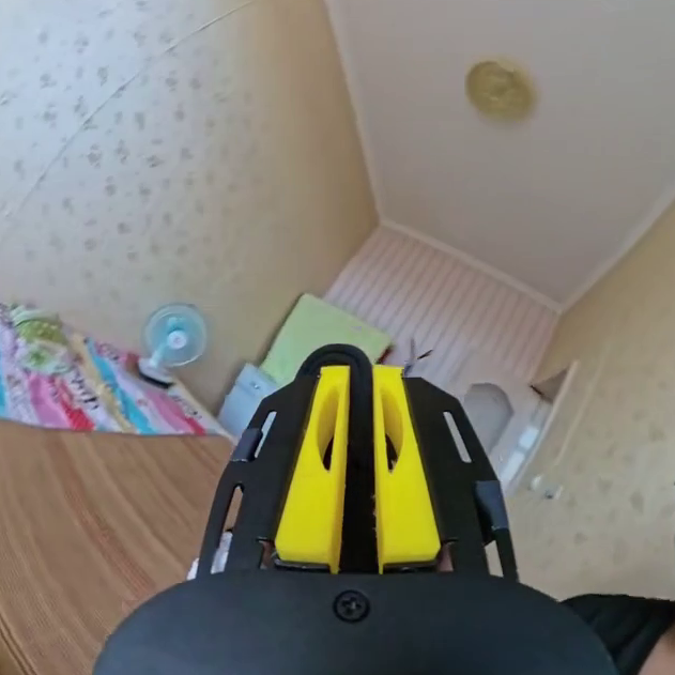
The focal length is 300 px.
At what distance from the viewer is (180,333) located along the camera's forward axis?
1.623 metres

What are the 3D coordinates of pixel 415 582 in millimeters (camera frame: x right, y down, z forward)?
(14, 46, 44)

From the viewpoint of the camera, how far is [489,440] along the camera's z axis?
2.357 m

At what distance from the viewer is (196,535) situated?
72.3 cm

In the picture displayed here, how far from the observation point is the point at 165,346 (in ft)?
5.283

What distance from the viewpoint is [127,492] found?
69.5cm

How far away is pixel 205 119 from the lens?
53.96 inches

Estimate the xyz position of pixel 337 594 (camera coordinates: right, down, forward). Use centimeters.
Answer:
(-0.1, 4.7, 4.3)

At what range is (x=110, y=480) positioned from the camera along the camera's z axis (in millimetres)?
683

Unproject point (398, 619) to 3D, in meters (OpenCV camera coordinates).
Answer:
(0.010, 0.050, 0.038)

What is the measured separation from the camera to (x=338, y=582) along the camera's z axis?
0.045m

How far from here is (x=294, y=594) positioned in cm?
4.4
